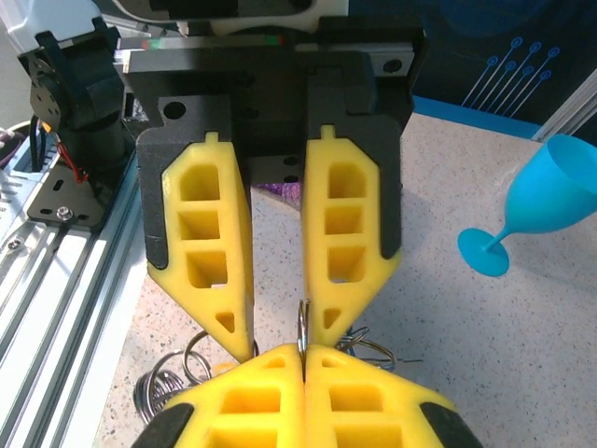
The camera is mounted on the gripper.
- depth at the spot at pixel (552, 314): 17.8 inches
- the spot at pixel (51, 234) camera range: 14.1 inches
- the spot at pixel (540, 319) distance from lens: 17.4 inches
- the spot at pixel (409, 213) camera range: 19.5 inches
